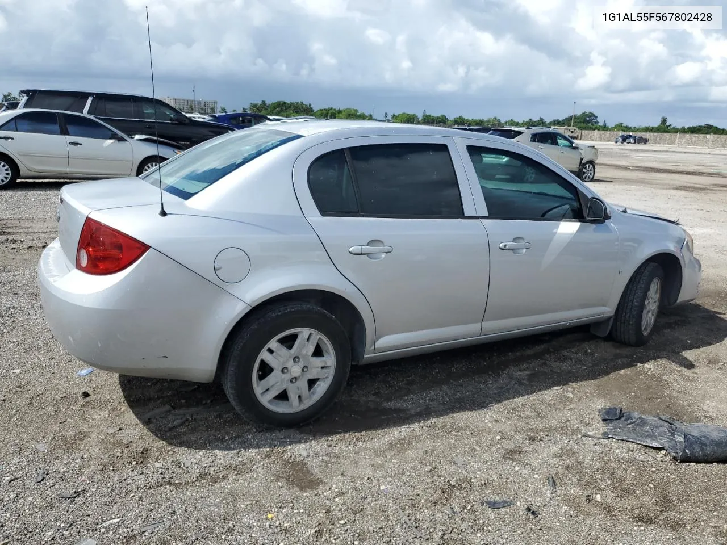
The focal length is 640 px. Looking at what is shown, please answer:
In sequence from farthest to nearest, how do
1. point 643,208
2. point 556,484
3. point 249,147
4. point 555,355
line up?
1. point 643,208
2. point 555,355
3. point 249,147
4. point 556,484

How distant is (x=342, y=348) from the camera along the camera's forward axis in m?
3.67

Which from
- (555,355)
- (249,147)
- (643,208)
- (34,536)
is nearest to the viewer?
(34,536)

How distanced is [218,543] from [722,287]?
6593mm

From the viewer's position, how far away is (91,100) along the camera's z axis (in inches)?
548

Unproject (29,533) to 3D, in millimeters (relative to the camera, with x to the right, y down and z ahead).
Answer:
(-1406, 1100, 2693)

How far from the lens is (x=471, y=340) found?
4289mm

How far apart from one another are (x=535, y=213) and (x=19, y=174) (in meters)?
11.1

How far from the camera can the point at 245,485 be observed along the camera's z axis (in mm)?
3113

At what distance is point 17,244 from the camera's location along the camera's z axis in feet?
25.5

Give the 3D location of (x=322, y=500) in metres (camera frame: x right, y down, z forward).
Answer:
(-0.19, 1.08, 3.02)

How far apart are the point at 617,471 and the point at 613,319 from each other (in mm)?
1920

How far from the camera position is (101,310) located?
3127mm

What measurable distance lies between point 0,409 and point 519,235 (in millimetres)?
3360

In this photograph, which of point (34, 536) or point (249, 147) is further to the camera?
point (249, 147)

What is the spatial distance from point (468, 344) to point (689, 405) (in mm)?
1495

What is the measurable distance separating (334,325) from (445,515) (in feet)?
3.85

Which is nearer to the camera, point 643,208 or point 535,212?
point 535,212

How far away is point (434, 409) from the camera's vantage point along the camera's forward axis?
3.99 metres

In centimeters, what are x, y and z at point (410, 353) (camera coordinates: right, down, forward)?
(30, 52, 407)

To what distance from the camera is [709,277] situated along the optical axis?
7.65 meters

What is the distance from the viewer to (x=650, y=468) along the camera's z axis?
345cm
